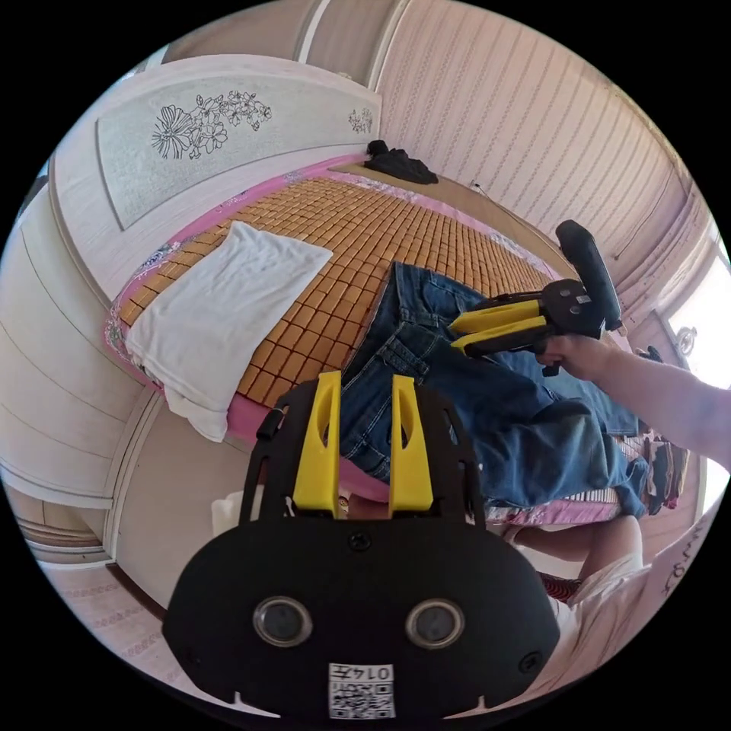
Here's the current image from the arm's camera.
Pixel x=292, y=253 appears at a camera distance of 0.352 m.
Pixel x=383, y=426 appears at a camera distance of 0.198 m.
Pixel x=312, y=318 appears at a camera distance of 0.311 m.
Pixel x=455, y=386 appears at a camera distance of 0.261 m.
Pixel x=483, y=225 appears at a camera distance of 0.752 m.
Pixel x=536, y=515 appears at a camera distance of 0.260 m.
